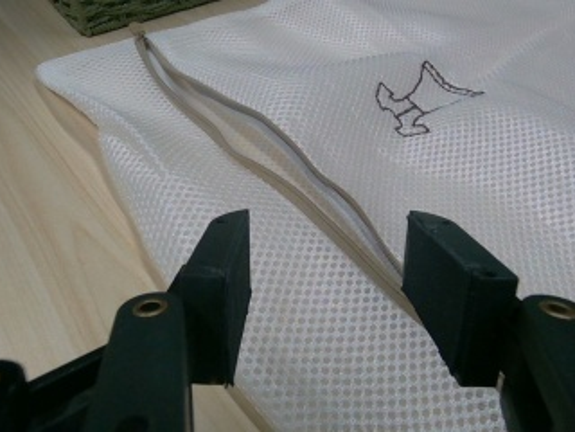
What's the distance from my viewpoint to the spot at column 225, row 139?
22.9 cm, roughly.
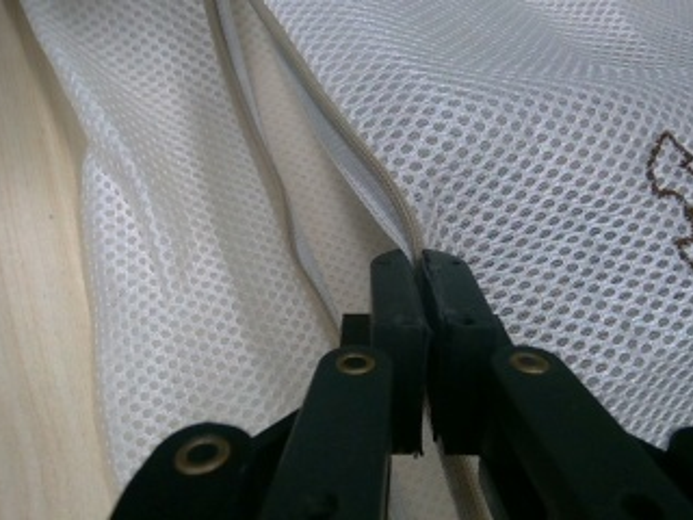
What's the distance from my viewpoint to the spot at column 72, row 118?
18.4 cm, roughly.
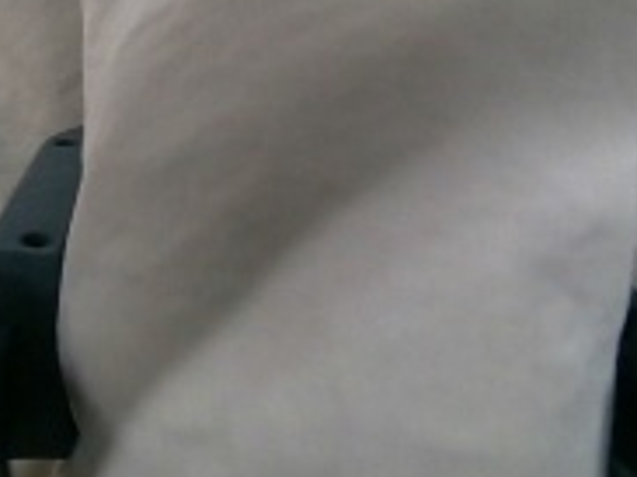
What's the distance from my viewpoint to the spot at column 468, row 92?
6.6 cm, roughly.
